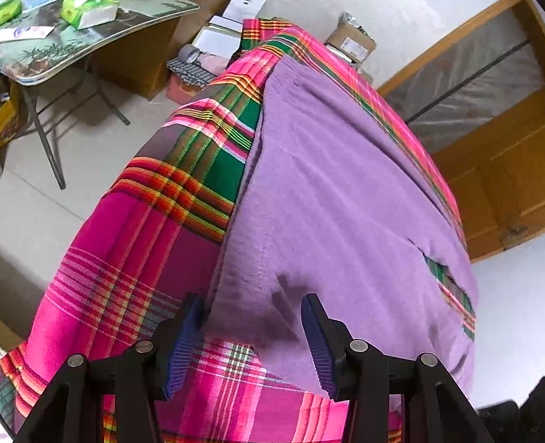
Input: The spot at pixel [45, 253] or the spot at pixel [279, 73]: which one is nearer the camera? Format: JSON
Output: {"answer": "spot at pixel [279, 73]"}
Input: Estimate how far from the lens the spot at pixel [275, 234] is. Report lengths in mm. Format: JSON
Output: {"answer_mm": 149}
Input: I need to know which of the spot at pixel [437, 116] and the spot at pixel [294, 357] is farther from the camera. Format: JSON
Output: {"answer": "spot at pixel [437, 116]"}
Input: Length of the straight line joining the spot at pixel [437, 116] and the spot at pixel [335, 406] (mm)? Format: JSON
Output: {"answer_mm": 1851}
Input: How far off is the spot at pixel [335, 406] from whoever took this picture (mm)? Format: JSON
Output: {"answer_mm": 134}
